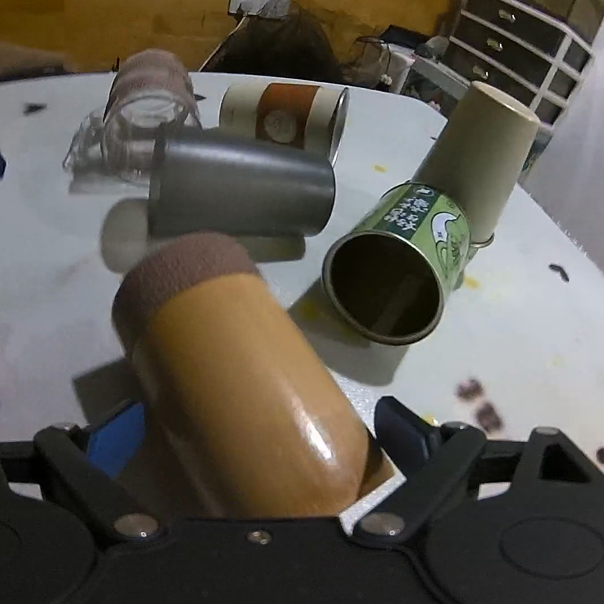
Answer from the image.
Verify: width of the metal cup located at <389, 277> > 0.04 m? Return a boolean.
True
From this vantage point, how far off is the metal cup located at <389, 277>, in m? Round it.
0.24 m.
